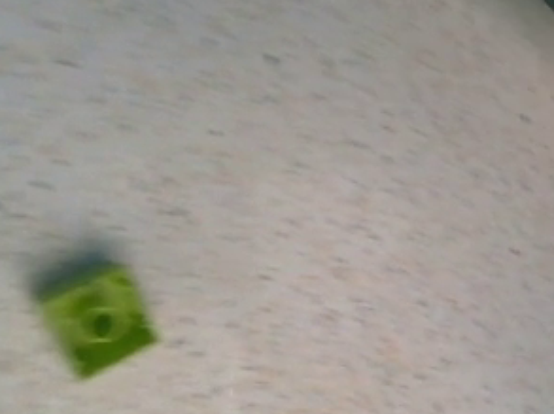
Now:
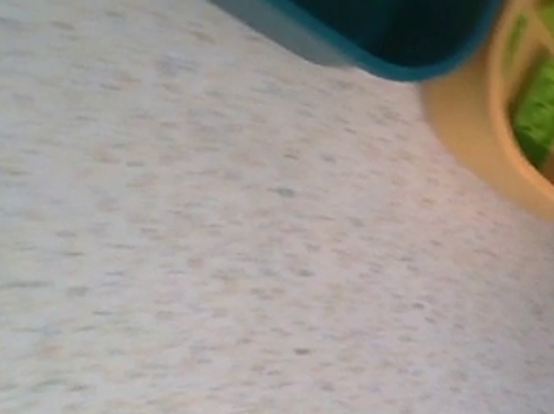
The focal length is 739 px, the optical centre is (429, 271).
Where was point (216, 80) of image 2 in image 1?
[495, 19]
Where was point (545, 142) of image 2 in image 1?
out of view
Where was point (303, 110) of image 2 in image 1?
[544, 56]
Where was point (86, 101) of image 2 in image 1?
[416, 14]
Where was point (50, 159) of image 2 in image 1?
[387, 53]
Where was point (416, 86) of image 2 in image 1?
out of view
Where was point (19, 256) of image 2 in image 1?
[357, 122]
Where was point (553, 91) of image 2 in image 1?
out of view
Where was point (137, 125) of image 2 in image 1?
[443, 41]
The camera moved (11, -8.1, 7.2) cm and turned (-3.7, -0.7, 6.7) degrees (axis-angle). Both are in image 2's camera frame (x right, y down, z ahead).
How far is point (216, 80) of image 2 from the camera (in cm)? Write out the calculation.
In image 1: (495, 19)
Lens distortion: small
Corrected for the turn = (495, 19) rotated by (3.7, 0.7, -6.7) degrees = (472, -42)
Parallax in x = 472 - 216 = 256 px
Pixels from centre = 472 - 429 = 43 px
Depth = (focal length * move right - pixels from centre * move ahead) / parallax = (739 * 11 - 43 * 7.2) / 256 = (8129 - 309.6) / 256 = 7819.4 / 256 = 30.5 cm
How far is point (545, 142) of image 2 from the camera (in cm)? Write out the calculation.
In image 1: out of view, so can't triangulate
Estimated depth ≈ 41.3 cm
